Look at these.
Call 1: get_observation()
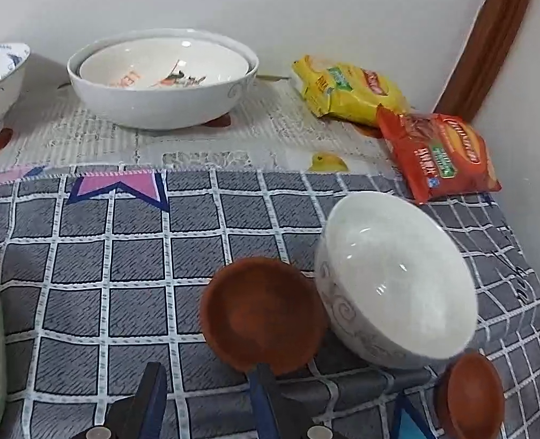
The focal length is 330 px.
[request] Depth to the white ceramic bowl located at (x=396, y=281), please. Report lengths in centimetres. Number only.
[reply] 23.4
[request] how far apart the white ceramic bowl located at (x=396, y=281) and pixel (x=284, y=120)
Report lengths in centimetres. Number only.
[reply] 23.1
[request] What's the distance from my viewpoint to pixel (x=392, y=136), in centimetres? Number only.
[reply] 35.1
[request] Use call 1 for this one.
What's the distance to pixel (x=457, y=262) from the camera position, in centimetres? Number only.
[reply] 21.9
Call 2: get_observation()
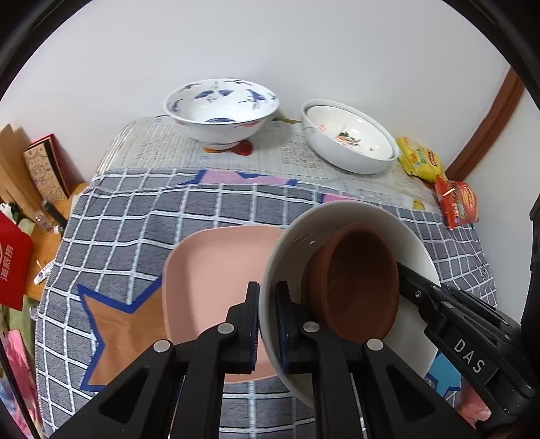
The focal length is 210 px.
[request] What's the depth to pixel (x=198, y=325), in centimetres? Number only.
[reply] 17.9
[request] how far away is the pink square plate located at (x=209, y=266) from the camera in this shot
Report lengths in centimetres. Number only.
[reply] 20.8
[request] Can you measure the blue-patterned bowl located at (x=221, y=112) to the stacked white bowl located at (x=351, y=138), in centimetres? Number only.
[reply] 27.4
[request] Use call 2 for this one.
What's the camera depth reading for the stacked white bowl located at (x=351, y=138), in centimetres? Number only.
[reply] 38.7
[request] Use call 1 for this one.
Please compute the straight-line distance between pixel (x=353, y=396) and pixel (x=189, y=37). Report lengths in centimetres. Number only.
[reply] 42.1
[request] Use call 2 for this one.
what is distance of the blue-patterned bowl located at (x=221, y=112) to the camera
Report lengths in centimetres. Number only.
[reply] 34.0
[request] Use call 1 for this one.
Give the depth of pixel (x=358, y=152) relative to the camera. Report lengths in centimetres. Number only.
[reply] 37.8
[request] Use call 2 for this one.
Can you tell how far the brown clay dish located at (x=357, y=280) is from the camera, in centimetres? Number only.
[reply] 12.6
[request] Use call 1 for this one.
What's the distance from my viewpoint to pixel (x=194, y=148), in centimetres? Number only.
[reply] 29.3
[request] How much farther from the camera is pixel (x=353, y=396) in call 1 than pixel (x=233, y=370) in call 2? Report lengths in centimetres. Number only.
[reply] 11.0
